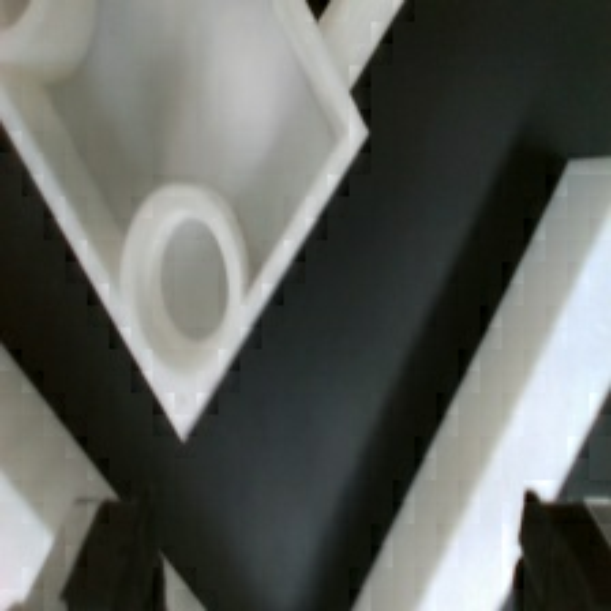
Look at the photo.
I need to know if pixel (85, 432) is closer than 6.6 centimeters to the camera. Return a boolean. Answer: False
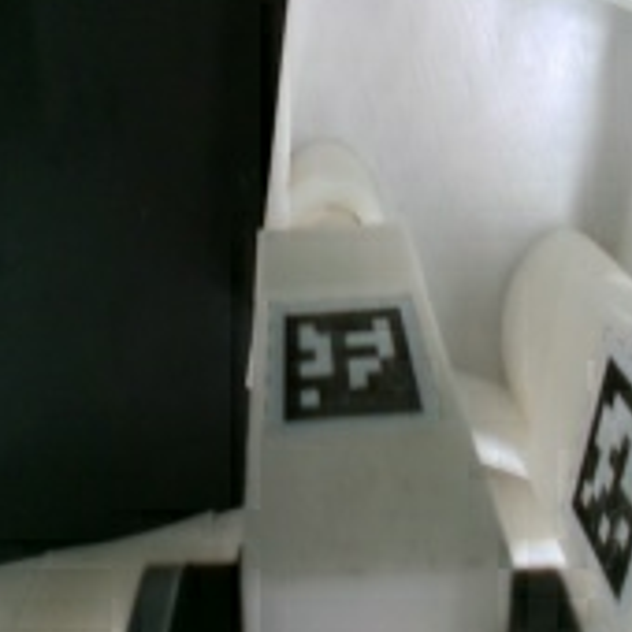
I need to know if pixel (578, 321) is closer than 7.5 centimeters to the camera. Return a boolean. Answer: False
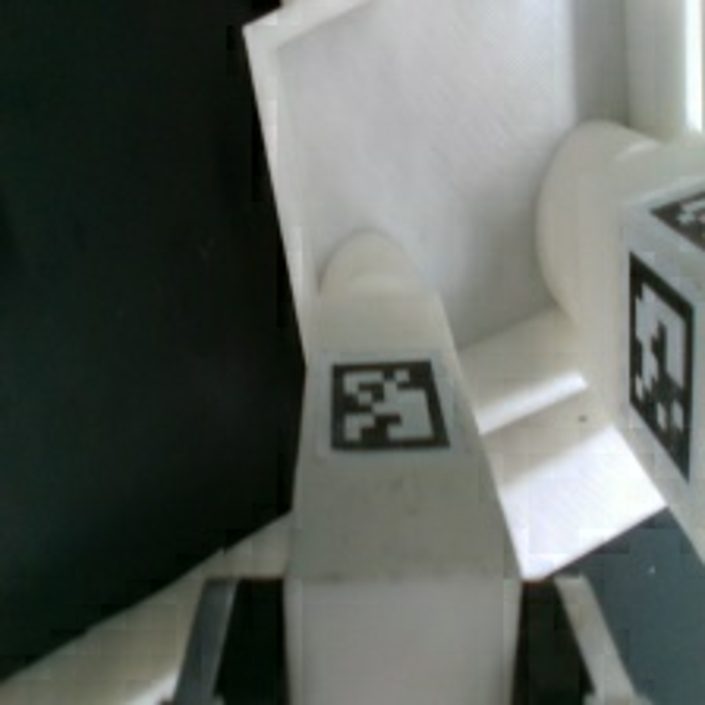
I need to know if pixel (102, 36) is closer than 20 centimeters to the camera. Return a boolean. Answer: True
